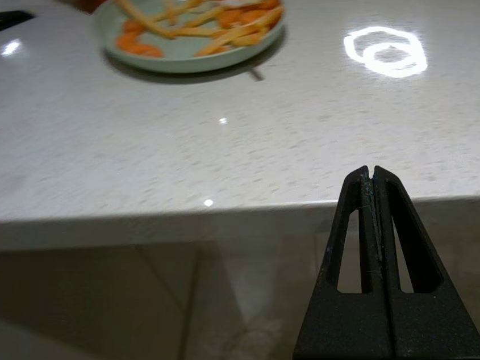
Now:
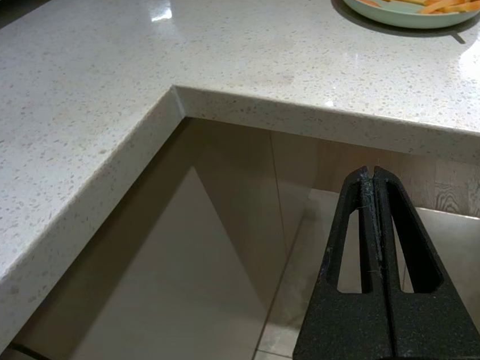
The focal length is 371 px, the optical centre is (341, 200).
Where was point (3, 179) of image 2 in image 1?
out of view
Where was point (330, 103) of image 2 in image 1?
[74, 207]
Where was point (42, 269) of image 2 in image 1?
out of view
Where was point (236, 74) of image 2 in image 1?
out of view
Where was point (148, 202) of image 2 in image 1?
out of view
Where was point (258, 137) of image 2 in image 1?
hidden
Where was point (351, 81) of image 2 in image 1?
[108, 166]
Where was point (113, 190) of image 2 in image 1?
out of view
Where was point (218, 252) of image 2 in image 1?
out of view
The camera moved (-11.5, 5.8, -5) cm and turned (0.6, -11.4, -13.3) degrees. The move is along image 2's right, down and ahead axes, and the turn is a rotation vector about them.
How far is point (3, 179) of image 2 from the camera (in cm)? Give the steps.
In image 1: out of view, so can't triangulate
Estimated depth ≈ 25.1 cm
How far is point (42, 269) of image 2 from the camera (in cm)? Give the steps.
In image 1: out of view, so can't triangulate
Estimated depth ≈ 22.9 cm
